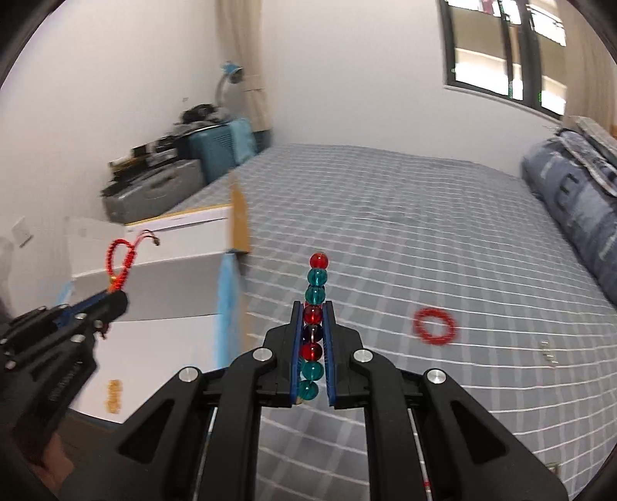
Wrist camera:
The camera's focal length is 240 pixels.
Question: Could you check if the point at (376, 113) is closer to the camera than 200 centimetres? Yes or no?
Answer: yes

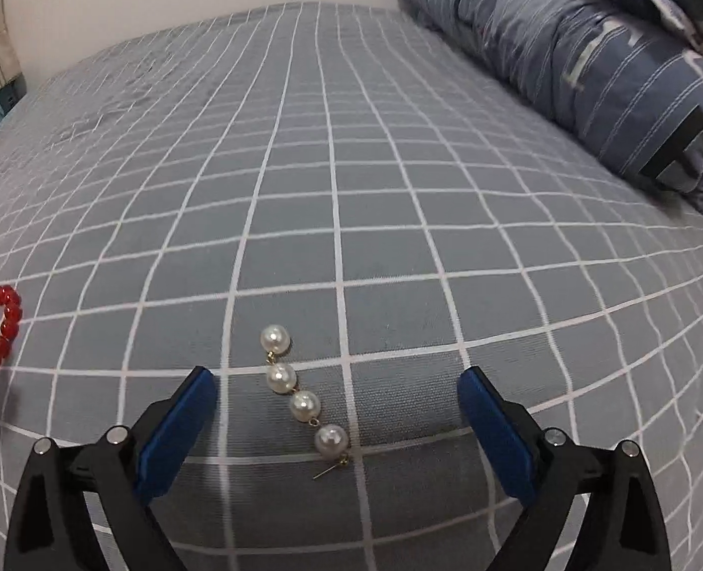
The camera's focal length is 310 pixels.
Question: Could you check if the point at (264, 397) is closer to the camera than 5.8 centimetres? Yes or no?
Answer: no

